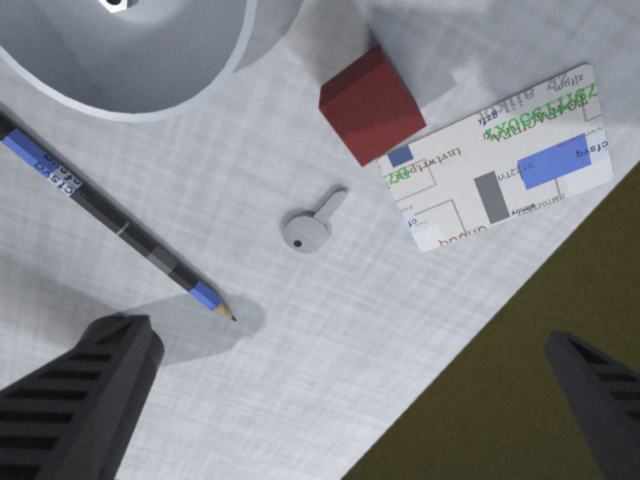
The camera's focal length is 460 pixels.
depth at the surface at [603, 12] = 16 centimetres.
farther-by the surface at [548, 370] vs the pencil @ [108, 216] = 109 centimetres.
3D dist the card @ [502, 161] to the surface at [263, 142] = 10 centimetres.
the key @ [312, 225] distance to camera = 21 centimetres.
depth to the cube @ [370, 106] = 15 centimetres.
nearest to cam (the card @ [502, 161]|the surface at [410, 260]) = The card @ [502, 161].
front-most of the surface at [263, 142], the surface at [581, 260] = The surface at [263, 142].
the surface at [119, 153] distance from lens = 20 centimetres.
